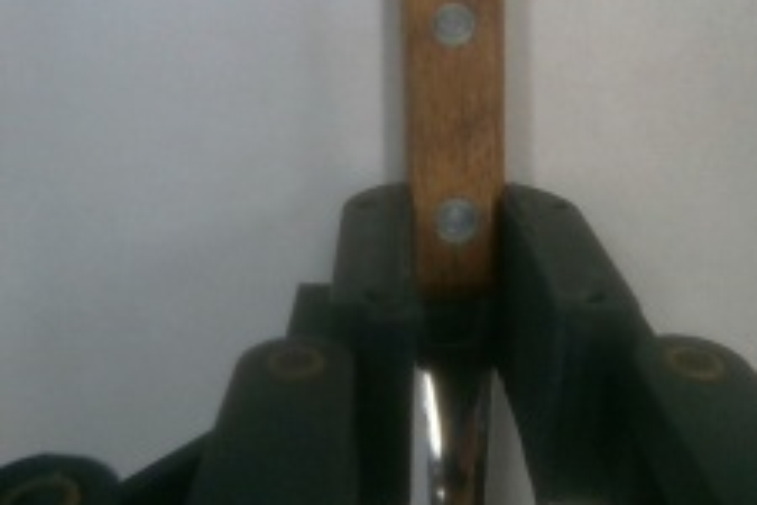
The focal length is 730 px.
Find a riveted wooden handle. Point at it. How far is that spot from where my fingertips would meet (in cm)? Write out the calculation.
Where the fingertips would meet: pixel (447, 238), depth: about 11.2 cm
Riveted wooden handle: pixel (452, 176), depth: about 8.8 cm
Ahead = object depth - fingertip depth = 8.8 - 11.2 = -2.4 cm
Right of the fingertips: about -0.1 cm
Down from the fingertips: about -0.9 cm
Distance = sqrt(ahead^2 + right^2 + down^2) = sqrt((-2.4)^2 + (-0.1)^2 + (-0.9)^2) = 2.6 cm
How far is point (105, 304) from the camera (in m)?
0.114
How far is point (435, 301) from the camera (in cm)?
8.9
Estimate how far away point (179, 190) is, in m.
0.113
